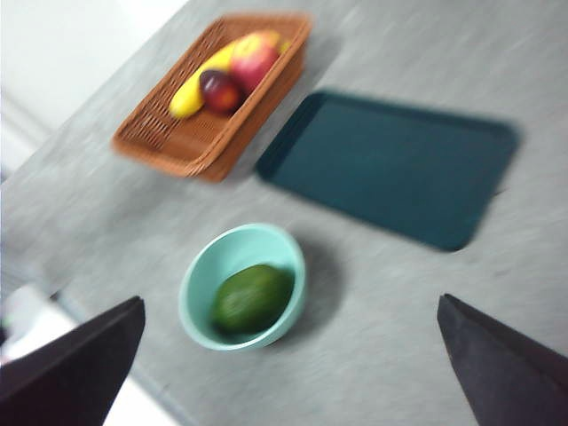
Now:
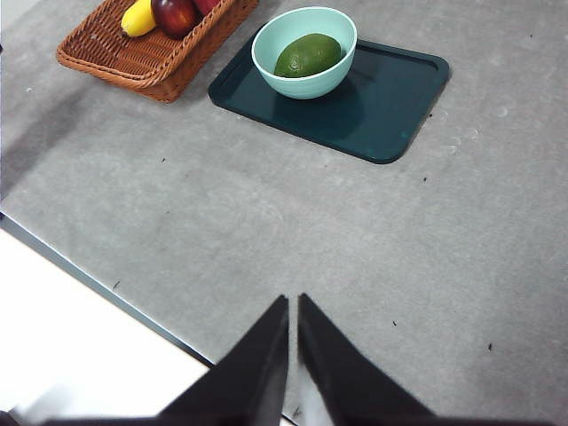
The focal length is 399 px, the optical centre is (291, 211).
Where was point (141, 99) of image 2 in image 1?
[191, 180]
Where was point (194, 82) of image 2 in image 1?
[242, 159]
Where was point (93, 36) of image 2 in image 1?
[145, 121]
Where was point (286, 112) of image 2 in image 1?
[334, 191]
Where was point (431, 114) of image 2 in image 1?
[501, 191]
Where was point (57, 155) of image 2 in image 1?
[113, 241]
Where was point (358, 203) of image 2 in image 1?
[419, 302]
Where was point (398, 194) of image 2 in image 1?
[468, 292]
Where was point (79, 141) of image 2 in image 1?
[133, 226]
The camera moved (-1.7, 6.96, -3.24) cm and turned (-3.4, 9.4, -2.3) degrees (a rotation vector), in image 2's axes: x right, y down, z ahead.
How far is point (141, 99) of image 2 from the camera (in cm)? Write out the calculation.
Match in image 1: (191, 180)
Lens distortion: small
With the camera's turn undone = (191, 180) rotated by (3.4, -9.4, 2.3) degrees = (119, 148)
Parallax in y = 148 − 99 = 49 px
Pixels from centre = 148 − 211 = -63 px
Depth = (focal length × move down − pixels from centre × move ahead) / parallax = (399 × 6.96 − (-63) × (-3.24)) / 49 = (2777.04 − 204.12) / 49 = 2572.92 / 49 = 52.5 cm
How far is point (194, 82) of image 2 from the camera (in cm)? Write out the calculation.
Match in image 1: (242, 159)
Lens distortion: small
With the camera's turn undone = (242, 159) rotated by (3.4, -9.4, 2.3) degrees = (175, 129)
Parallax in y = 129 − 82 = 47 px
Pixels from centre = 129 − 211 = -82 px
Depth = (focal length × move down − pixels from centre × move ahead) / parallax = (399 × 6.96 − (-82) × (-3.24)) / 47 = (2777.04 − 265.68) / 47 = 2511.36 / 47 = 53.4 cm
